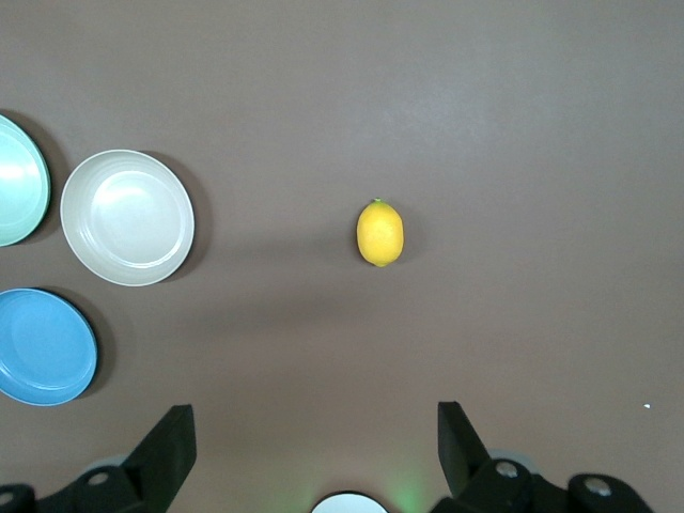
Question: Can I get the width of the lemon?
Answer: around 0.060m

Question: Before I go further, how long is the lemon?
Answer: around 0.091m

